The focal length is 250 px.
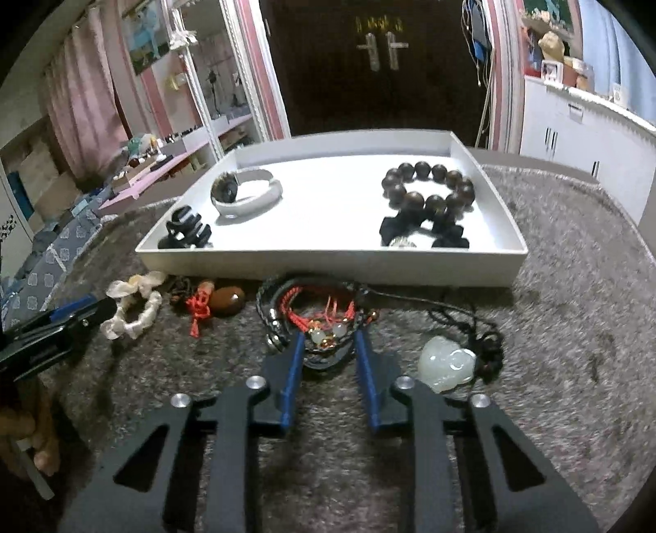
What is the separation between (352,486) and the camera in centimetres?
8.4

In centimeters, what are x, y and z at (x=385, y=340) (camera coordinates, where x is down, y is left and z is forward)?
(4.0, -3.2, 13.8)

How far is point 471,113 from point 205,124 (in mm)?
1761

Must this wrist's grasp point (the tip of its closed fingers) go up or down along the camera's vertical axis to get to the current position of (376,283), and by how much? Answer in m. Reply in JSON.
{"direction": "up", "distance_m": 0.027}

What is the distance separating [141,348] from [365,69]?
5.722ft

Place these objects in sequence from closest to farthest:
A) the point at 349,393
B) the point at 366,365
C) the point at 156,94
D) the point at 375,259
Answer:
the point at 366,365
the point at 349,393
the point at 375,259
the point at 156,94

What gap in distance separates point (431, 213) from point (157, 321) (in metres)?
0.243

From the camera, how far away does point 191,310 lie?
6.38 inches

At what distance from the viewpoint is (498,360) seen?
0.340 feet

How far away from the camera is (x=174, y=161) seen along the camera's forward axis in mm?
1159

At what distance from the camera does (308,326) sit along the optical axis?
144mm

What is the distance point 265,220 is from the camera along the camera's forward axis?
24.1 cm

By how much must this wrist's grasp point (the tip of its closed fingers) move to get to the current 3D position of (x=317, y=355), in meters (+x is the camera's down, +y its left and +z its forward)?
(0.009, 0.007, 0.001)

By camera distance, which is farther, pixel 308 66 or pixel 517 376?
pixel 308 66

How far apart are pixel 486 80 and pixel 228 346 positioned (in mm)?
1888

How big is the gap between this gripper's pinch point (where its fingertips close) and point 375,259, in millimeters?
52

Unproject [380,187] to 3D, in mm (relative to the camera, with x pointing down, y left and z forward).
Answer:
(-85, -54, 250)

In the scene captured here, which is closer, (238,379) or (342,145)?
(238,379)

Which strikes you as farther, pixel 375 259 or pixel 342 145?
pixel 342 145

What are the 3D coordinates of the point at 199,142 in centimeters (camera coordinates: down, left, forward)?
(-81.1, 81.9, 130.6)

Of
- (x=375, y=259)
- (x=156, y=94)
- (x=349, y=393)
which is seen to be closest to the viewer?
(x=349, y=393)

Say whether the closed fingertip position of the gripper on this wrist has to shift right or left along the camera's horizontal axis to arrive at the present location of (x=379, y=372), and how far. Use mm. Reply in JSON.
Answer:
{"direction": "right", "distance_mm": 18}

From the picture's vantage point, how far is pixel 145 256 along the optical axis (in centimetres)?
19.6

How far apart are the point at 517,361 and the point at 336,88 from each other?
1.760 meters

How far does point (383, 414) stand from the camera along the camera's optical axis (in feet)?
0.220

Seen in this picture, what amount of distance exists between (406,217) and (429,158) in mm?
160

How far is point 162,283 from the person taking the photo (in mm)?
206
